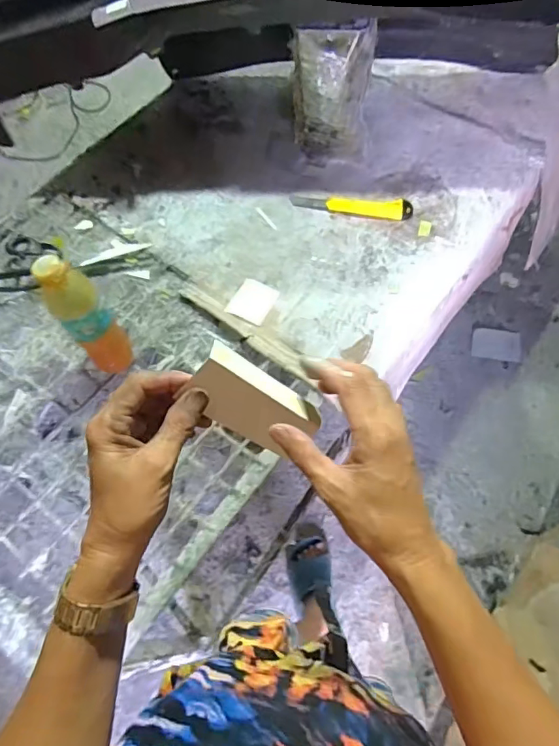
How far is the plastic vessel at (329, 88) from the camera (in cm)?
80.3
